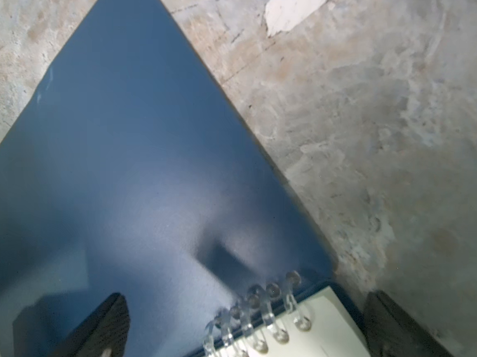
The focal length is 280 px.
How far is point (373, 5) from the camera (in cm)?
9.1
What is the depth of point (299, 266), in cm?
10.3
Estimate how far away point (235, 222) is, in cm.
11.2
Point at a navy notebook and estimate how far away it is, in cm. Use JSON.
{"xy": [126, 194], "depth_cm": 13.1}
